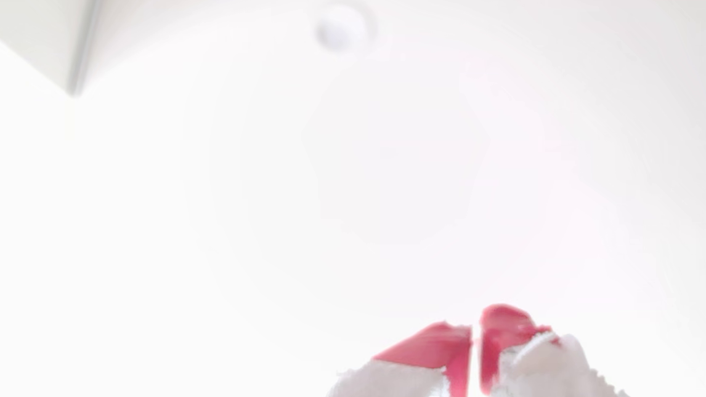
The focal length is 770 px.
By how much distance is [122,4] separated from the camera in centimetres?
35.2

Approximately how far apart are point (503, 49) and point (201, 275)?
171 mm

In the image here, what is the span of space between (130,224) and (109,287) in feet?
0.10

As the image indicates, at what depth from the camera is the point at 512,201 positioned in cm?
33.1

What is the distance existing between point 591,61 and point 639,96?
0.03 metres

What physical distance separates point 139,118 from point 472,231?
0.16 metres

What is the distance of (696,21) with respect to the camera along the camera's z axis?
33.2 centimetres

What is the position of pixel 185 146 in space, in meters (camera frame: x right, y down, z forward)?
(-0.077, -0.023, 0.343)

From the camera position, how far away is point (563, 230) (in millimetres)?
328

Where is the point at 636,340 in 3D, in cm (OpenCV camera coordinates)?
(12.8, 6.6, 32.2)

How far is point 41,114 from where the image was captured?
13.81 inches

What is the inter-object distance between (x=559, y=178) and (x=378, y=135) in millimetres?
83

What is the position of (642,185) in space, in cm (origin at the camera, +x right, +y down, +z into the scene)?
(13.1, -0.5, 32.7)

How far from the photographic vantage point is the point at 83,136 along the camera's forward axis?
349 millimetres

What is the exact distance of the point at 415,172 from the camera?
1.098 ft

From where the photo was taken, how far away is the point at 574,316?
1.060 ft

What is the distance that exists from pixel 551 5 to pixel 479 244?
0.381 feet

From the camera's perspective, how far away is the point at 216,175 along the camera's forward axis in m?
0.34
